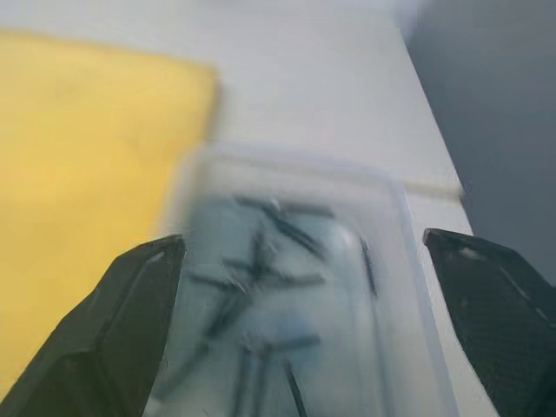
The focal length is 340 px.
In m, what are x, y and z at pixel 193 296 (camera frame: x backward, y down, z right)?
(-0.195, 0.052, -0.048)

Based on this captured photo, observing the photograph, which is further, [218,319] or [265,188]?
[265,188]

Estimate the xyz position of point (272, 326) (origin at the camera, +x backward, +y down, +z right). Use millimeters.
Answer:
(-201, 71, -3)

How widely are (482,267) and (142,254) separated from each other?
7.7 cm

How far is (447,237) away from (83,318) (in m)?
0.085

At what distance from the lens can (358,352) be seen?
20.6 cm

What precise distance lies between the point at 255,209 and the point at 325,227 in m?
0.053

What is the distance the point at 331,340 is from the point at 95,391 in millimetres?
167

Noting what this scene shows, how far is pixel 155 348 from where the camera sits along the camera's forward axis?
8.0 centimetres

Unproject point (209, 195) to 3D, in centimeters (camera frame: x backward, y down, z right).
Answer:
(-24.1, -0.8, -4.8)

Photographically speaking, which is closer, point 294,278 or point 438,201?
point 294,278

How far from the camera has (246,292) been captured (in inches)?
8.20

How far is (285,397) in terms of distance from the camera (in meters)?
0.181

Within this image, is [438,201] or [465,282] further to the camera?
[438,201]

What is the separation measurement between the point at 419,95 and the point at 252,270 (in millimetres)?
343

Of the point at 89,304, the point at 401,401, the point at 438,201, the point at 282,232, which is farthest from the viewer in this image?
the point at 438,201

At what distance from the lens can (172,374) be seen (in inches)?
6.67

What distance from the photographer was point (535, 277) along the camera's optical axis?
0.221 ft

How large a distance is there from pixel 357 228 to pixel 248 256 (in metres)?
0.090

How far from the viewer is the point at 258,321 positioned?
20.1cm

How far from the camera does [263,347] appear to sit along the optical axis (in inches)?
7.60

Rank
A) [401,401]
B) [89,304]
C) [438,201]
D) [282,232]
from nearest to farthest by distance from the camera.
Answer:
[89,304] → [401,401] → [282,232] → [438,201]

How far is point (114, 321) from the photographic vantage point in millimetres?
63
